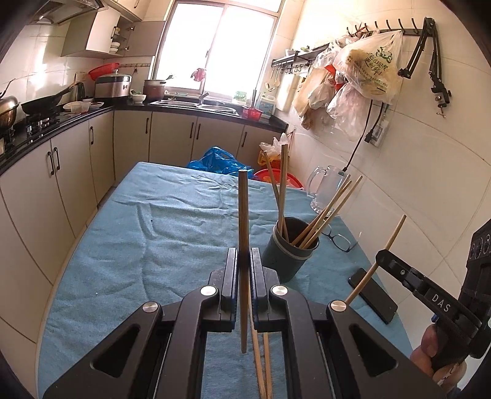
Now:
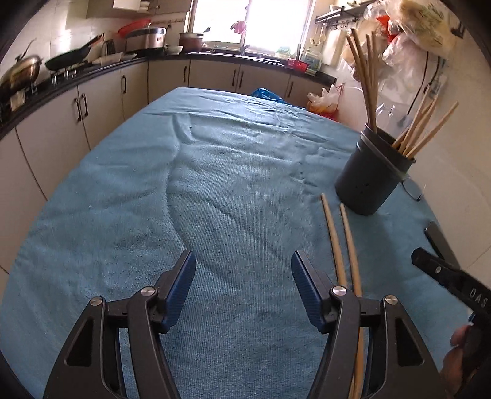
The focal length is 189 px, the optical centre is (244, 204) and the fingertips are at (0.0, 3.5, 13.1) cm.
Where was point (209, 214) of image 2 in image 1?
[171, 297]
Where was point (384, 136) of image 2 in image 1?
[292, 230]
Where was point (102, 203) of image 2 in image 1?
[104, 290]
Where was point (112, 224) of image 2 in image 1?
[114, 306]
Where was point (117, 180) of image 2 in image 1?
[109, 273]
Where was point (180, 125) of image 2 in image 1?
[144, 218]
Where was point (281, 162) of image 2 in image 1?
[217, 250]
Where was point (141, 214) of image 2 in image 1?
[131, 299]
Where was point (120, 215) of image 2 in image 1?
[118, 300]
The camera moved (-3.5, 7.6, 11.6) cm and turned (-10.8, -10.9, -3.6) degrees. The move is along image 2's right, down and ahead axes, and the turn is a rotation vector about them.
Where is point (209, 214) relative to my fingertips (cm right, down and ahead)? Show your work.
Same point in image 1: (171, 297)
Lens distortion: too large to triangulate
Depth by eye: about 17.0 cm
Right of the camera = (x - centre x) * depth / focal length = (209 - 244) * 17.0 / 189 = -3.1 cm
Down from the camera = (y - centre y) * depth / focal length = (214 - 204) * 17.0 / 189 = 0.9 cm
Offset = (right, down, depth) - fingertips = (-3.1, 0.9, 17.0) - (0.0, 3.5, 13.1) = (-3.1, -2.6, 3.9) cm
Would the fingertips close on that exact spot? no
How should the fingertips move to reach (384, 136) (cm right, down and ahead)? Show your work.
Same point in image 1: (292, 230)
Lens distortion: too large to triangulate
Depth by eye: about 19.6 cm
Right of the camera: about 19.4 cm
Down from the camera: about -9.5 cm
Offset = (right, down, depth) - fingertips = (19.4, -9.5, 19.6) - (0.0, 3.5, 13.1) = (19.4, -13.0, 6.5) cm
Would the fingertips close on that exact spot? no
